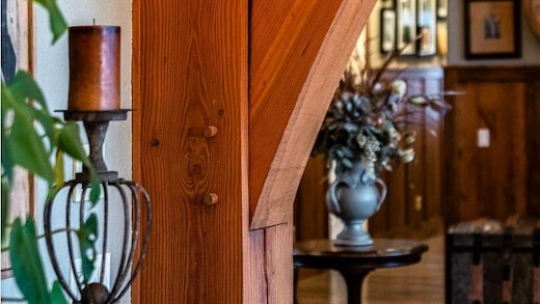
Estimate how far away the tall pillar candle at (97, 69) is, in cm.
242.6
